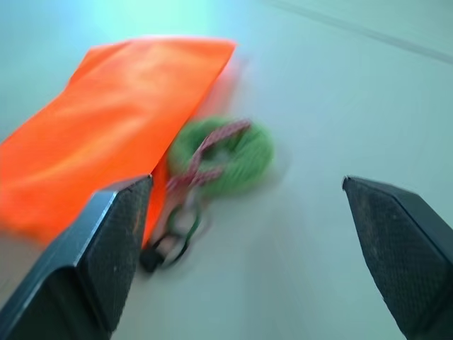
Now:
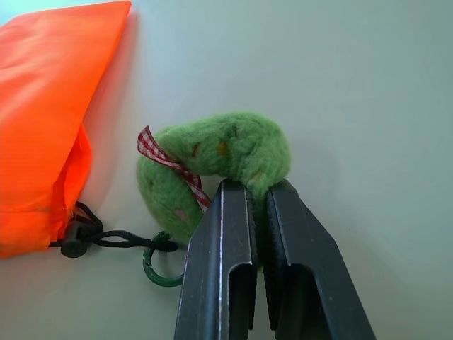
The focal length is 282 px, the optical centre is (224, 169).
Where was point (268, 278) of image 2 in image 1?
on the gripper
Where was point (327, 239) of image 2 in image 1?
on the gripper
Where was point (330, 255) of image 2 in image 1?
on the gripper
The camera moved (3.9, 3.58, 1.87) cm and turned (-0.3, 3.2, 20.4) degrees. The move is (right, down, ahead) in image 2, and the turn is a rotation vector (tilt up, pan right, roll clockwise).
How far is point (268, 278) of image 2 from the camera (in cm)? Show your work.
Match in image 1: it moves with the camera, so can't triangulate
Estimated depth ≈ 7.0 cm
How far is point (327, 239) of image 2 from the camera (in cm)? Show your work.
Match in image 1: it moves with the camera, so can't triangulate
Estimated depth ≈ 6.5 cm
